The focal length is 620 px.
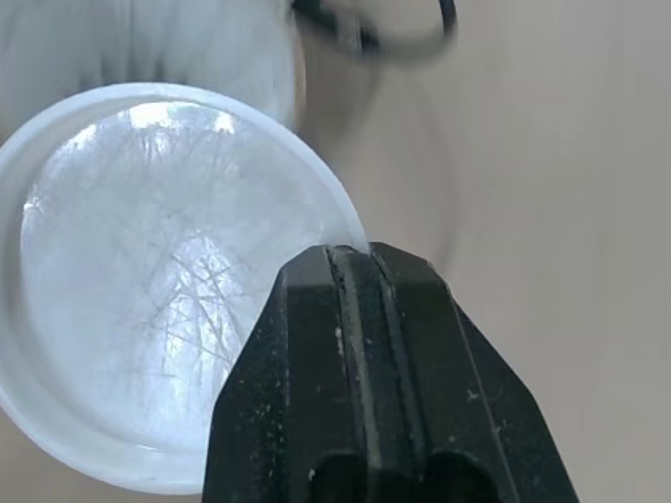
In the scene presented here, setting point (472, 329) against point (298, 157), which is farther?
point (298, 157)

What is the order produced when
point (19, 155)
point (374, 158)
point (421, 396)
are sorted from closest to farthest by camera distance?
point (421, 396), point (19, 155), point (374, 158)

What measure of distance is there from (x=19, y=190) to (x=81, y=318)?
24 mm

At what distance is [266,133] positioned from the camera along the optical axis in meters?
0.11

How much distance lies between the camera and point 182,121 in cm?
10.4

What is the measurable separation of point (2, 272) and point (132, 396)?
0.100ft

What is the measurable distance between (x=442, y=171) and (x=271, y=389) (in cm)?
25.4

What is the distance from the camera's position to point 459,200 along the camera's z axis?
0.31 metres

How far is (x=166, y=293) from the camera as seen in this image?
0.11m

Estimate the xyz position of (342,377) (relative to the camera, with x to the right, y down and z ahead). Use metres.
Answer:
(0.001, 0.013, 0.064)

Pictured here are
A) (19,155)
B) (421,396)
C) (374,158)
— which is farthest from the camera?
(374,158)

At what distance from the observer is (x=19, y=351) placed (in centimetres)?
10.1

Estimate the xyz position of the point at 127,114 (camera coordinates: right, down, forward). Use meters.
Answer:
(-0.036, -0.023, 0.103)

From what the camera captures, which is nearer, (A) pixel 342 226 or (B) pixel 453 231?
(A) pixel 342 226

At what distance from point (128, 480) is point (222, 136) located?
2.33 inches

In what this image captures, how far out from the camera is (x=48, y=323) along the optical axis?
0.10 m

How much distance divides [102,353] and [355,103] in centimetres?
21.4

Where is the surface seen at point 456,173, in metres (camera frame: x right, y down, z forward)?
(0.059, -0.039, 0.310)

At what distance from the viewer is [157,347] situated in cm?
10.9

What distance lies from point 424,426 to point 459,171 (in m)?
0.26

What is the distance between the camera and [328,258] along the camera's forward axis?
3.23 inches

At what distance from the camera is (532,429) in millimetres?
64

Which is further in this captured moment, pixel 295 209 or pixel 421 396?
pixel 295 209
